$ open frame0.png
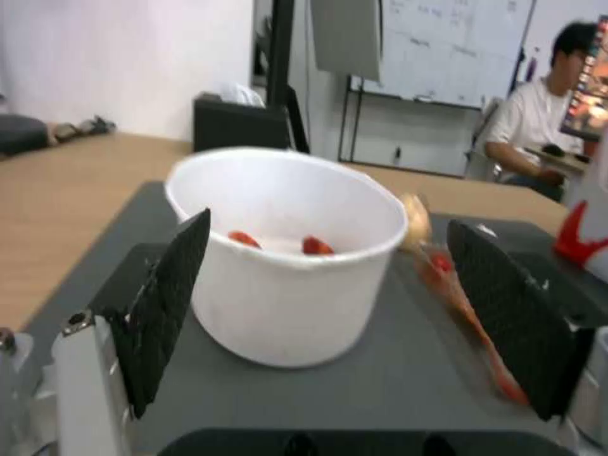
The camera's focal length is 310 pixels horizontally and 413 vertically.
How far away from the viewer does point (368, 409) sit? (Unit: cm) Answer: 25.0
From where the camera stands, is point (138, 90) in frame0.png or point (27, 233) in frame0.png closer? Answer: point (27, 233) in frame0.png
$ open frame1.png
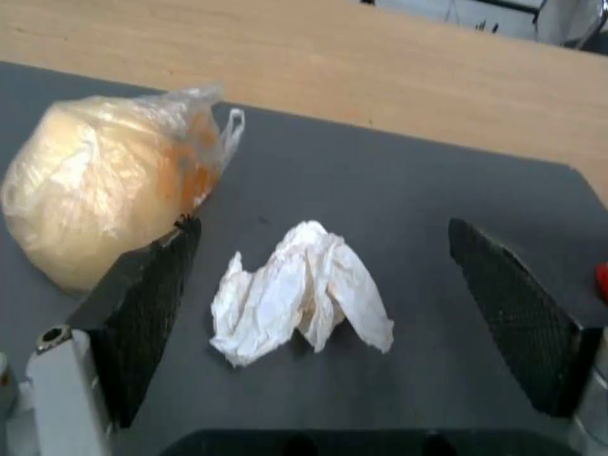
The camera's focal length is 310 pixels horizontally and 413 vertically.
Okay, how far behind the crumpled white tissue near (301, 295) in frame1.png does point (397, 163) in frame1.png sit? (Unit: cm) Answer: 11.2
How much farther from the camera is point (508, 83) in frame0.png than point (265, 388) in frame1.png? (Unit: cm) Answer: 282.0
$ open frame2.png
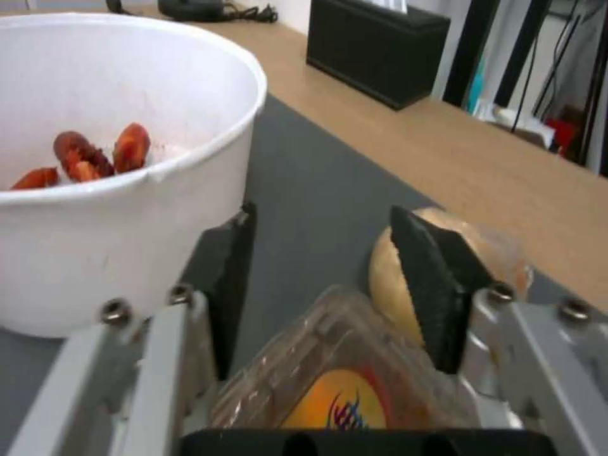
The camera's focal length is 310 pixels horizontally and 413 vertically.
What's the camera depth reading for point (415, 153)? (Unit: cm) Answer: 40.5
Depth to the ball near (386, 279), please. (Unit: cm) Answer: 20.0
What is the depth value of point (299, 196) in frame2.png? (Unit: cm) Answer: 30.9
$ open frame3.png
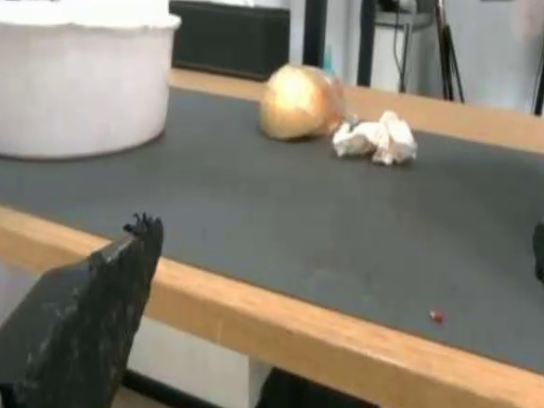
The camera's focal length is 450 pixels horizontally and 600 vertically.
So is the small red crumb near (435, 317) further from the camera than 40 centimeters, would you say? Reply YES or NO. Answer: NO
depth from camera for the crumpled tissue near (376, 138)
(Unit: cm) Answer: 46.9
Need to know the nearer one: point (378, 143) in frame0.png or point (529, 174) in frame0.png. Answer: point (529, 174) in frame0.png
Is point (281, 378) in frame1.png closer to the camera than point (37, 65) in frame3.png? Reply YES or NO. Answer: YES
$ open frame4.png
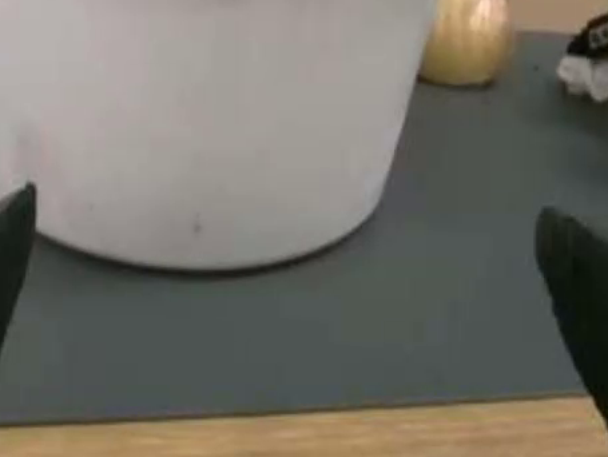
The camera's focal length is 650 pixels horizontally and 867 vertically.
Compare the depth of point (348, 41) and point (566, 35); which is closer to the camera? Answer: point (348, 41)
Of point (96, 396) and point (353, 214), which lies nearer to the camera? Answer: point (96, 396)
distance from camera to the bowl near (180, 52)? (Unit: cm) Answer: 20.0
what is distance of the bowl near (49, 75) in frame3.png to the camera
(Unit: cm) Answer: 40.6
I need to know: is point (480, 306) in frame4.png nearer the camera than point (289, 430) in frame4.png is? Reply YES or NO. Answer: NO
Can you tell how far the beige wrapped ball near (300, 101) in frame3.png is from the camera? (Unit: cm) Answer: 51.0
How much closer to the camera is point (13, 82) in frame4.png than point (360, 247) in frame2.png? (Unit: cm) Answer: 6.0
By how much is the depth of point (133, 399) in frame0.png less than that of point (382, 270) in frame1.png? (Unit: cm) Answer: 11.7
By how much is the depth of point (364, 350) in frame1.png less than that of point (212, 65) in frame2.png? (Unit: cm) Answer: 10.5
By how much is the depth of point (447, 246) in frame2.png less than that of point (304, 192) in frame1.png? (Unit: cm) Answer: 12.1
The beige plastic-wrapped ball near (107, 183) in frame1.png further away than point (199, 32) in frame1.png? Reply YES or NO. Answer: NO
